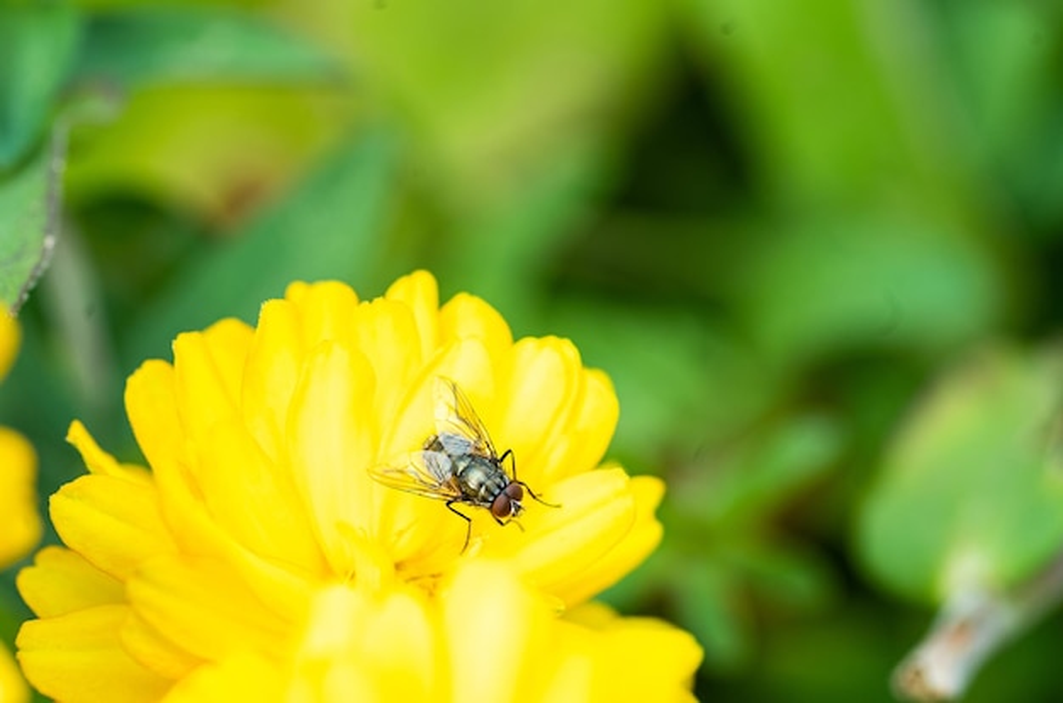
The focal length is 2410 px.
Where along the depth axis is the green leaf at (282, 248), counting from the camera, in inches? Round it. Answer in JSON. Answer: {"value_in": 8}
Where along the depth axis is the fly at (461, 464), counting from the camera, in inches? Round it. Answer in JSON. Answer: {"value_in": 6}
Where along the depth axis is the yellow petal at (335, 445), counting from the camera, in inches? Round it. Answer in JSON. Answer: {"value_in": 6}
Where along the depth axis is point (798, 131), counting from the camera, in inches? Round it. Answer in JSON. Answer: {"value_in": 11}
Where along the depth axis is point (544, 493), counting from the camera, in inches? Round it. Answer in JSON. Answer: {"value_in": 6}
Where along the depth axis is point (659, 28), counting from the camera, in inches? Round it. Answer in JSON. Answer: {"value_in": 11}
